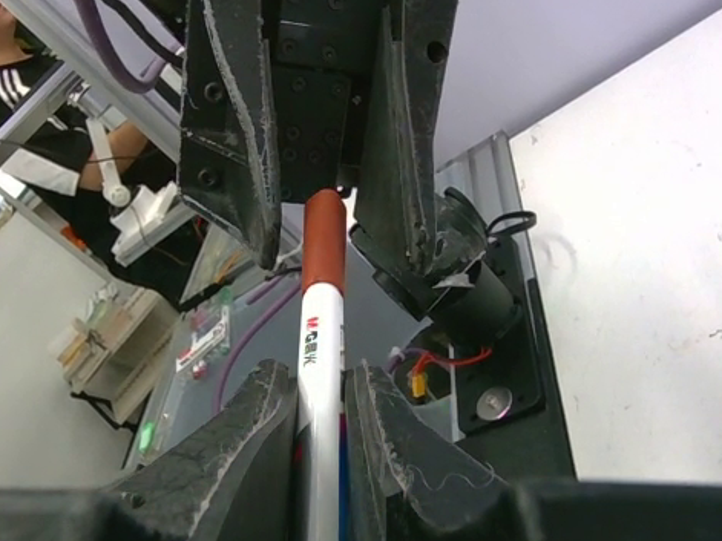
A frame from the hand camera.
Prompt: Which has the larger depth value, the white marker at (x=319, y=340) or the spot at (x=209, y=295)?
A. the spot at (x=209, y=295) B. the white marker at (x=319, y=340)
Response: A. the spot at (x=209, y=295)

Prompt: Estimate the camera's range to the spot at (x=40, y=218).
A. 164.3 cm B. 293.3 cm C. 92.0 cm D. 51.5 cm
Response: B. 293.3 cm

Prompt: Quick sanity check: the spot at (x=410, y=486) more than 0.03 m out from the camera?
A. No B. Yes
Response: B. Yes

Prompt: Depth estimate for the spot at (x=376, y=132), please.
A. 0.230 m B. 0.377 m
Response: A. 0.230 m

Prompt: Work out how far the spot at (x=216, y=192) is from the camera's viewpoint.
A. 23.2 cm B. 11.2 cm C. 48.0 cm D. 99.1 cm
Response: A. 23.2 cm

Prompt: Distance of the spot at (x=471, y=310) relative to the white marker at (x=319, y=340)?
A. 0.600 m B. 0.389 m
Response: B. 0.389 m

